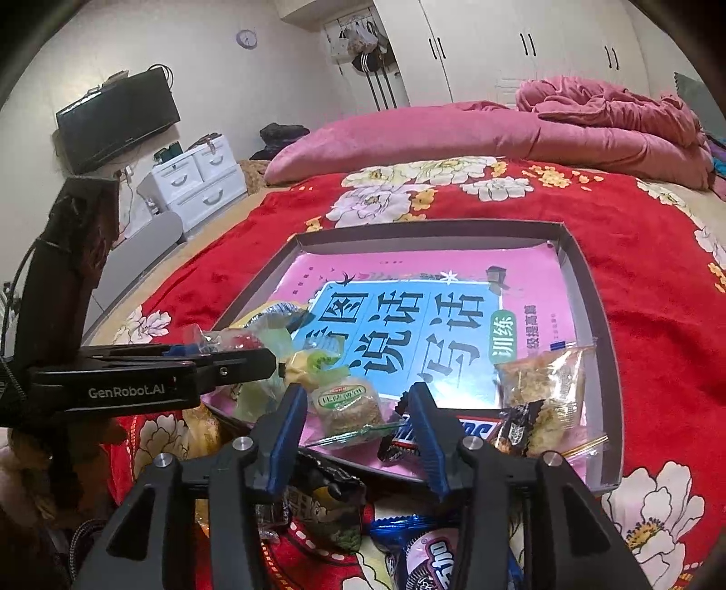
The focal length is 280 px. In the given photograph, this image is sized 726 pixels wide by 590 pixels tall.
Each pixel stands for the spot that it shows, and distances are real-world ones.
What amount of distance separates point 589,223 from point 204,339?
14.71 inches

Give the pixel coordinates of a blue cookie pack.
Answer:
(436, 558)

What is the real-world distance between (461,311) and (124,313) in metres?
0.676

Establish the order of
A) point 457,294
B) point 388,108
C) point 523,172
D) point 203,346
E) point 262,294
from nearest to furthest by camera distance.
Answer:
point 203,346
point 457,294
point 262,294
point 523,172
point 388,108

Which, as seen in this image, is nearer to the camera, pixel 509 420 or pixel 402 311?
pixel 509 420

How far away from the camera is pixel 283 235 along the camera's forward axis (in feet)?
1.352

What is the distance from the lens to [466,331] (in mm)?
188

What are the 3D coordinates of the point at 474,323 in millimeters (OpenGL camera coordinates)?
(83, -4, -191)

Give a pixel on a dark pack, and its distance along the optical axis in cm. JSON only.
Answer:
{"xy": [327, 495], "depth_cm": 9.7}

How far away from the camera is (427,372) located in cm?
17.4

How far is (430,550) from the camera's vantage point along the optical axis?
8.4 centimetres

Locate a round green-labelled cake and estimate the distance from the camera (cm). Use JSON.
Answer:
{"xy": [350, 404], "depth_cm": 13.5}

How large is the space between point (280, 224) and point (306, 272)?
0.194 m

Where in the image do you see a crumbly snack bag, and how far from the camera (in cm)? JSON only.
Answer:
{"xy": [545, 386], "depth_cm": 11.0}

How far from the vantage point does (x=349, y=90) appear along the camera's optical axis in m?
2.516

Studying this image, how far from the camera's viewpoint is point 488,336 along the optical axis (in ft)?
0.586

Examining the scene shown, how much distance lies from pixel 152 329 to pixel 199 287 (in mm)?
102

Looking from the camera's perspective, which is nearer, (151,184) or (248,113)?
(151,184)

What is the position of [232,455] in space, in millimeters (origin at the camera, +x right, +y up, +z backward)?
(-38, -41, -69)

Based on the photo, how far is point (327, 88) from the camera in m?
2.385

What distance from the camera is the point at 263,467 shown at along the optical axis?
0.069 metres
